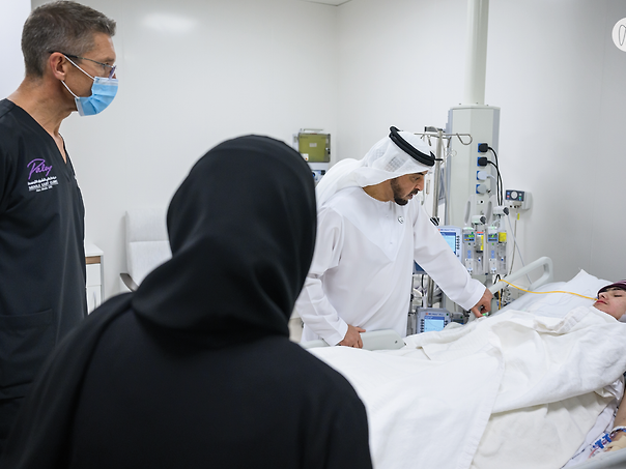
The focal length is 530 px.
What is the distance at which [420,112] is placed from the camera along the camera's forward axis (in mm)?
4748

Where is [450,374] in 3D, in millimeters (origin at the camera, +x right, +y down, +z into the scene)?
(461, 470, 1778)

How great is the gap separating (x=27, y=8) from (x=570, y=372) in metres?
3.31

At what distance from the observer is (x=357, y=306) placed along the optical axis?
2418mm

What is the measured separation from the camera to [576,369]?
1.83 meters

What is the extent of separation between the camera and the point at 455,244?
2.99 m

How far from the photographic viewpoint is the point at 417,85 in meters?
4.77

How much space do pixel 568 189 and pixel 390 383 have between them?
255 centimetres

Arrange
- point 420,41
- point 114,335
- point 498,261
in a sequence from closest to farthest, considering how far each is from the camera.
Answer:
point 114,335 < point 498,261 < point 420,41

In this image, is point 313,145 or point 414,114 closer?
point 414,114

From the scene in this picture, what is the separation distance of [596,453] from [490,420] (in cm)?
37

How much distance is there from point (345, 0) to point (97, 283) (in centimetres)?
387

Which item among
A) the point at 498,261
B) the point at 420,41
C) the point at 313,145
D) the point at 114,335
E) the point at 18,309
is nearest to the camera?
the point at 114,335

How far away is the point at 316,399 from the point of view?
0.64 meters

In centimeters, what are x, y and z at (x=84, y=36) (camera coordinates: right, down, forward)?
(-68, -59, 157)

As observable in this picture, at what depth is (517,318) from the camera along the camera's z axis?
8.00 ft

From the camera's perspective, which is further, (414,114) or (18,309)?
(414,114)

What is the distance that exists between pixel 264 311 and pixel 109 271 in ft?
15.7

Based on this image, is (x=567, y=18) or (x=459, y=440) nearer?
(x=459, y=440)

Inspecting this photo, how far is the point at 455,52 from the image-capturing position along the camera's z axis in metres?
4.35

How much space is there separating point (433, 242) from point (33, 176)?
1.86 m

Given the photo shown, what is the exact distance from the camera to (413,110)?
15.9 ft

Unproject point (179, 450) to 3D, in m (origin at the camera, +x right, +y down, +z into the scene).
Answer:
(-0.16, 0.26, 0.64)
